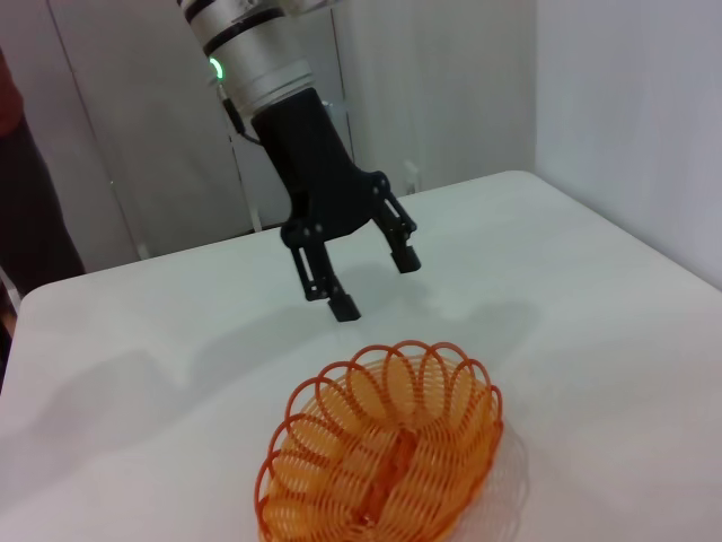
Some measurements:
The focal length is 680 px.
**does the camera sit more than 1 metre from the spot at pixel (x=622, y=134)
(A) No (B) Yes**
A

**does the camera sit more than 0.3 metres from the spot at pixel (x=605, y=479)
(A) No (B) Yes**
B

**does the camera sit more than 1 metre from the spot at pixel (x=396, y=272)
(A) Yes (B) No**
B

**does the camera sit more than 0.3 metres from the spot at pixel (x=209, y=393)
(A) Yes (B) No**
A

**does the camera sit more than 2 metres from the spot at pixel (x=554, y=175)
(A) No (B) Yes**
A

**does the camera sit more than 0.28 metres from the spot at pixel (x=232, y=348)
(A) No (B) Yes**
B

